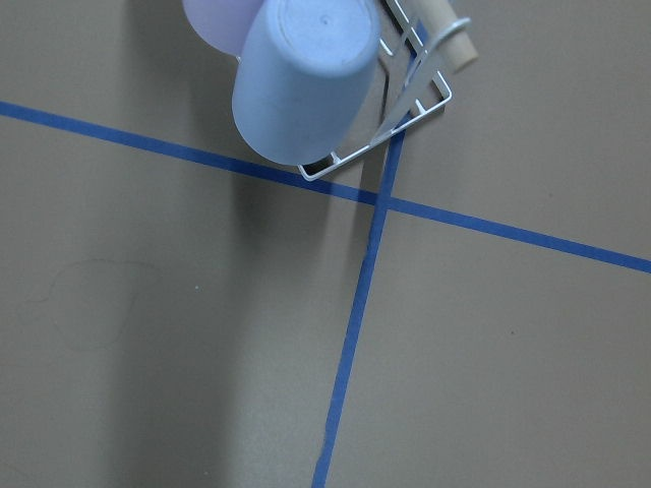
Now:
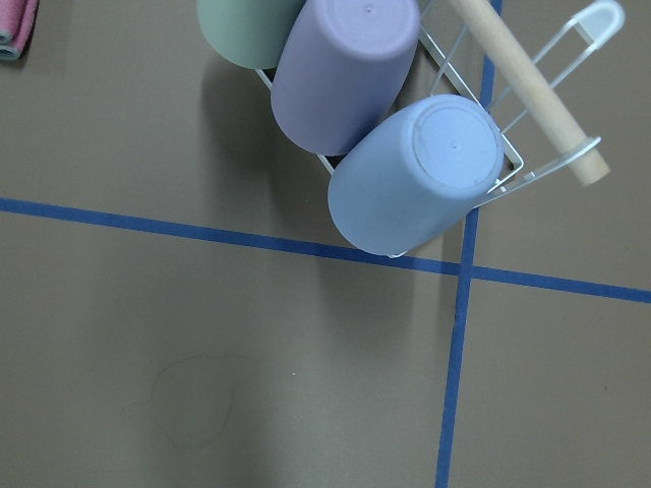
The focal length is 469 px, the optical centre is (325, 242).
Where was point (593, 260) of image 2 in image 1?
[515, 203]
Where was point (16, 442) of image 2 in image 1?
out of view
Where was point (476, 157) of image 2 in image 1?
[347, 36]
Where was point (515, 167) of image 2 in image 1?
[443, 98]
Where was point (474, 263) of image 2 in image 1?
[392, 195]
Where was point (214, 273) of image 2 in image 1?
[123, 178]
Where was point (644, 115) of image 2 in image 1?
[586, 61]
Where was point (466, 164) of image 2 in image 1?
[335, 41]
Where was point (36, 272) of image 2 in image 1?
out of view
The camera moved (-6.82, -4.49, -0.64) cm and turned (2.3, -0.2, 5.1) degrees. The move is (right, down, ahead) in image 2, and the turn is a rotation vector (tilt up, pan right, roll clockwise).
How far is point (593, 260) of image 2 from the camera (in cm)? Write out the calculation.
Match in image 1: (515, 203)
Lens distortion: small
Without the rotation = (515, 203) rotated by (-2.3, 0.2, -5.1) degrees = (513, 205)
Shift in x = 513 − 593 = -80 px
Pixels from centre = 513 − 325 = 188 px
Depth = (focal length × move right − pixels from centre × move ahead) ÷ shift = (469 × (-6.82) − 188 × (-0.64)) ÷ (-80) = (-3198.58 − (-120.32)) ÷ (-80) = -3078.26 ÷ (-80) = 38.5 cm
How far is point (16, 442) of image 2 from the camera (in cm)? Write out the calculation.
Match in image 1: out of view, so can't triangulate
Estimated depth ≈ 34.4 cm
